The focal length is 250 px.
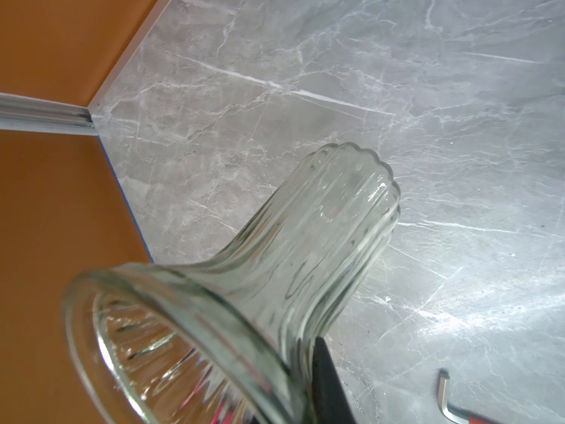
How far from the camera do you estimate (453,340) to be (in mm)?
277

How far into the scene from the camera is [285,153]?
0.344 m

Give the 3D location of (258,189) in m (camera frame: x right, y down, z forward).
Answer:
(-0.035, -0.031, 0.375)

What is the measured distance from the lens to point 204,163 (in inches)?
16.38

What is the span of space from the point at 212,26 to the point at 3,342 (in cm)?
51.4

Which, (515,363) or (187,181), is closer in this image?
(515,363)

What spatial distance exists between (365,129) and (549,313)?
25.5 cm

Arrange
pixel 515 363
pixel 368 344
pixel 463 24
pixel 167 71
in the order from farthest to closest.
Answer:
pixel 167 71, pixel 368 344, pixel 515 363, pixel 463 24

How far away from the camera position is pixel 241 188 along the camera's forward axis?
1.275 feet

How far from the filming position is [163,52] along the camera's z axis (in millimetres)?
421

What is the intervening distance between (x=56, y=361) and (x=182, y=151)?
1.184 ft

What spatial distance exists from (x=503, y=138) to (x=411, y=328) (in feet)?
0.720

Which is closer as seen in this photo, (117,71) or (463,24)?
(463,24)

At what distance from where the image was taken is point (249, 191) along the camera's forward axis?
1.256 feet

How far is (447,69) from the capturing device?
0.785 feet

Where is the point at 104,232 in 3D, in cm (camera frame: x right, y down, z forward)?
(-36.0, 3.8, 54.7)

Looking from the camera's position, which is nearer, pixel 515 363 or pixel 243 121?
pixel 515 363

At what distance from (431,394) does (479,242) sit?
18.7 cm

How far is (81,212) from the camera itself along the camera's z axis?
1.738ft

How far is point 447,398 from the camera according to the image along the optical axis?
0.950 ft

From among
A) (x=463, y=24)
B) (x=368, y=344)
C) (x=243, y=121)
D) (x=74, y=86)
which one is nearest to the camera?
(x=463, y=24)

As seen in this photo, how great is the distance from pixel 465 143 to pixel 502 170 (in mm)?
42

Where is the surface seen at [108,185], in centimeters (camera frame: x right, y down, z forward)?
(-38.1, -5.6, 58.8)
